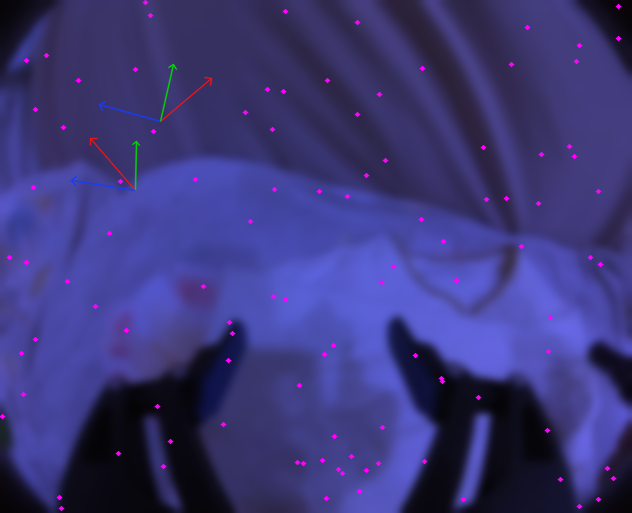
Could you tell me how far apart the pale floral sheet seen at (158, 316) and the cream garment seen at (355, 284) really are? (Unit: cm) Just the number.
20.8
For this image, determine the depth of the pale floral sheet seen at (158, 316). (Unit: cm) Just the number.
21.2
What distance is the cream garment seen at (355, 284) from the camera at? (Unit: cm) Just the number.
23.9
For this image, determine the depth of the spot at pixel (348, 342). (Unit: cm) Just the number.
21.4
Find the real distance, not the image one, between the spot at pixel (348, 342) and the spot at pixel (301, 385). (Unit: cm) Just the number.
5.8
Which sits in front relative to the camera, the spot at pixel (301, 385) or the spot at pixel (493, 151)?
spot at pixel (301, 385)
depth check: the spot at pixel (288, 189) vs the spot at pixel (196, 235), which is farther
spot at pixel (288, 189)
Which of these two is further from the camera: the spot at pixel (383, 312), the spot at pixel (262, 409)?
spot at pixel (383, 312)
